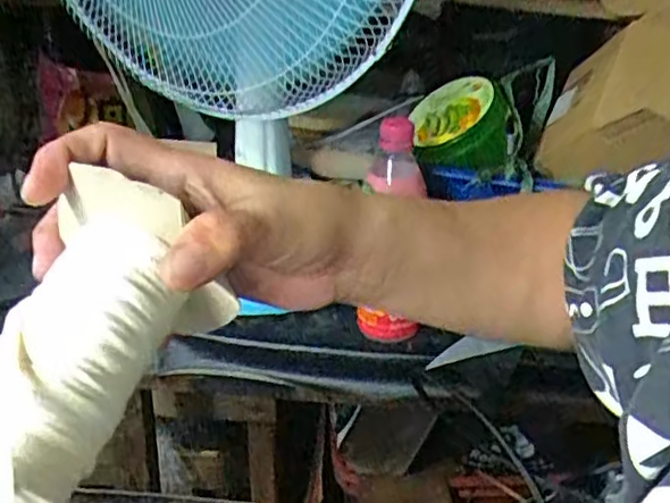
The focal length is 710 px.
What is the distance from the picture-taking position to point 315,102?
641 millimetres

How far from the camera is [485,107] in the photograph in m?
0.67

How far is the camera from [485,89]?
2.216ft

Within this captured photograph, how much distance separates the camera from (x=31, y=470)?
212 millimetres

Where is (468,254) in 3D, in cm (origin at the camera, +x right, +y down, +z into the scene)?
(6.7, 0.2, 35.5)

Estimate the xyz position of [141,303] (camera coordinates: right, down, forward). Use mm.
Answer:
(-68, 18, 250)

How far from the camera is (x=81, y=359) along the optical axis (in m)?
0.23

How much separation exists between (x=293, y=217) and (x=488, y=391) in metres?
0.45

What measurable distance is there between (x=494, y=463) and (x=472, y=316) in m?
0.71

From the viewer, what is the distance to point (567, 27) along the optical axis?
0.72 meters

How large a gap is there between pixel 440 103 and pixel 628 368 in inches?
16.21

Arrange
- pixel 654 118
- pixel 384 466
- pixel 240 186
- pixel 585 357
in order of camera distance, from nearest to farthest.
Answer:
1. pixel 240 186
2. pixel 585 357
3. pixel 654 118
4. pixel 384 466

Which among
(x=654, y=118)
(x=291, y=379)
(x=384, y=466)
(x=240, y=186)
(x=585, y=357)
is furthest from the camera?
(x=384, y=466)

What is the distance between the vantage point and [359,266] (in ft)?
1.04

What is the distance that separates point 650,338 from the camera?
0.33 m

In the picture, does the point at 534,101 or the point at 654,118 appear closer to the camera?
the point at 654,118

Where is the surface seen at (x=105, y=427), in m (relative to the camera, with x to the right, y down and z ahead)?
(-0.075, 0.057, 0.232)

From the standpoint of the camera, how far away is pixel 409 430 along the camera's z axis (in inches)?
38.73

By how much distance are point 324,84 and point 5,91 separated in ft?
7.87

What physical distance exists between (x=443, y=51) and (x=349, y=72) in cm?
31.7

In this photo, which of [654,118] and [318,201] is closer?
[318,201]

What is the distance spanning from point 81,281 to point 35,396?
0.06 meters

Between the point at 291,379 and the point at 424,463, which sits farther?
the point at 424,463
